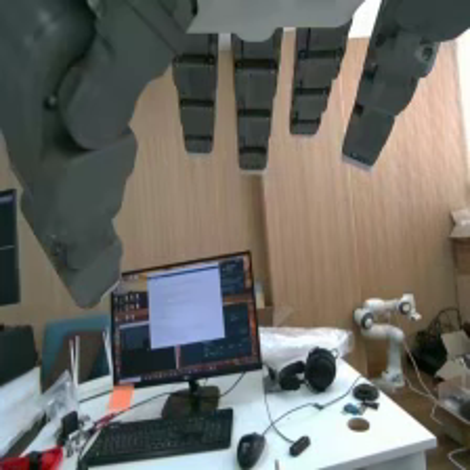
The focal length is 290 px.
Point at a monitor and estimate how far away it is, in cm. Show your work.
Position in the image: (183, 322)
Opposite edges: (111, 333), (255, 318)
Size in pixels = √((255 - 111)² + (333 - 318)²) = 145 px
True size ≈ 53.1 cm
Distance = focal length · true size / size in pixels = 290 · 53.1 / 145 = 106.2 cm
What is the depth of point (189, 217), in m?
2.63
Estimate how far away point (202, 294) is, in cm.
105.2
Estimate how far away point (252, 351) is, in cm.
100.9
